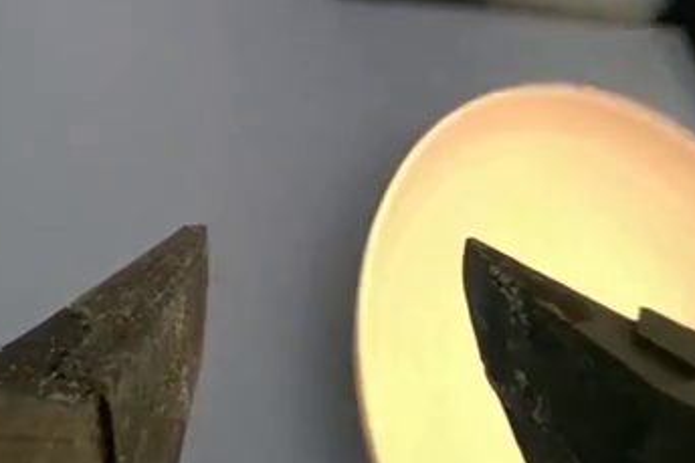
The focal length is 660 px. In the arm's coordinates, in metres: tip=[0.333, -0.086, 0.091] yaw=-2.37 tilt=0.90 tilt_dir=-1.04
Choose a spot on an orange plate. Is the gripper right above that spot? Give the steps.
Orange plate: pixel (554, 172)
Going straight down, the gripper lands at: (203, 355)
Gap right in the picture ≈ 0.126 m
Gap up in the picture ≈ 0.070 m
Picture right, in the arm's axes = (cos(yaw), sin(yaw)) = (cos(-2.37), sin(-2.37)) = (-0.717, -0.697)
Picture up, in the arm's axes = (-sin(yaw), cos(yaw)) = (0.697, -0.717)
Move = gap right × picture right + gap up × picture up = 0.126 × (-0.717, -0.697) + 0.070 × (0.697, -0.717) = (-0.042, -0.138) m
Target = tip + move = (0.333, -0.086) + (-0.042, -0.138) = (0.291, -0.224) m
Distance to move = √((-0.042)² + (-0.138)²) = 0.144 m
Lined up (within 0.02 m)? 0.144 ≥ 0.02, so no
